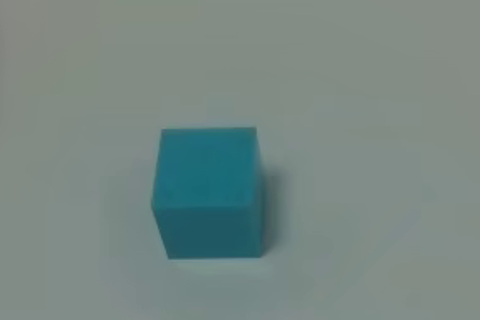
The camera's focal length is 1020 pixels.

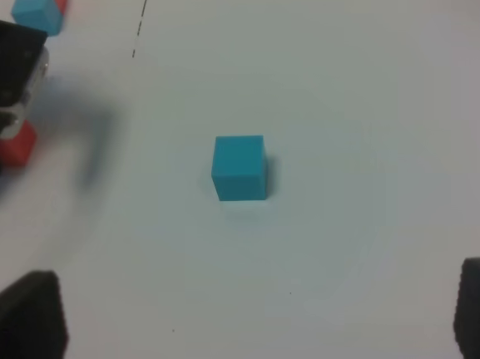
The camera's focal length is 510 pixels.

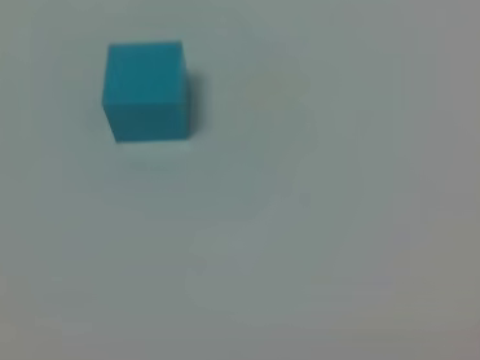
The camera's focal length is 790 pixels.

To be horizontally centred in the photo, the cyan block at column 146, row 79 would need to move right.
